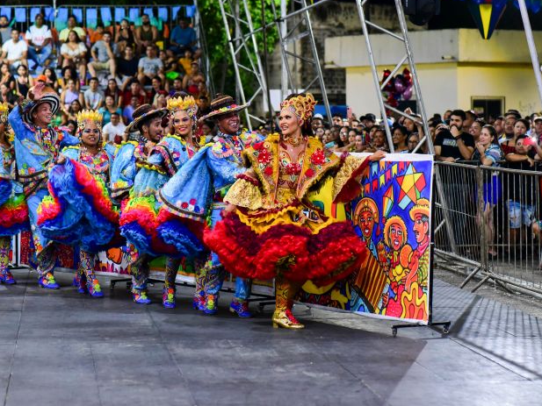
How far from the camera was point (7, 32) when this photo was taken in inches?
973

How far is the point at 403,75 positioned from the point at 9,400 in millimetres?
16182

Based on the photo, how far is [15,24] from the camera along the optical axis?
2491cm

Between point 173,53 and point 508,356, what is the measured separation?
17.6m

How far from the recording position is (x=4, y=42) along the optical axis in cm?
2417

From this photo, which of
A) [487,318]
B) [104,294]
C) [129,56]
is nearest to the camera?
[487,318]

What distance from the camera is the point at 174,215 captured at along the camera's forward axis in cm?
923

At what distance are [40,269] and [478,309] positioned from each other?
15.0 feet

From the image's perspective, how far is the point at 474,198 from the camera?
1131 centimetres

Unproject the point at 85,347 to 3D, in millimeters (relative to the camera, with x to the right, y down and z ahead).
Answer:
(-1331, 1041, 7908)

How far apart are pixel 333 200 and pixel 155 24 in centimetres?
1694

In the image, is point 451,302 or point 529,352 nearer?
point 529,352

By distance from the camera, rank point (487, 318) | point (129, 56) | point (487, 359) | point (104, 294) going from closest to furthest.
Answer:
point (487, 359)
point (487, 318)
point (104, 294)
point (129, 56)

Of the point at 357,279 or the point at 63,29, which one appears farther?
the point at 63,29

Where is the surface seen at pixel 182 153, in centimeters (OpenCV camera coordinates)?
(-77, -44, 958)

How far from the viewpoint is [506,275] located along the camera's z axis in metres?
10.7

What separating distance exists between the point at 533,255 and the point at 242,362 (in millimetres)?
3676

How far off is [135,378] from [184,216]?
255 cm

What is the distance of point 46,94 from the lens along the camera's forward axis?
36.9 ft

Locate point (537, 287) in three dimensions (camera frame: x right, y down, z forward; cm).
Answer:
(241, 76, 998)

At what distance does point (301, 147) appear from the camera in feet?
28.1

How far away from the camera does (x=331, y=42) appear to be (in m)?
26.1
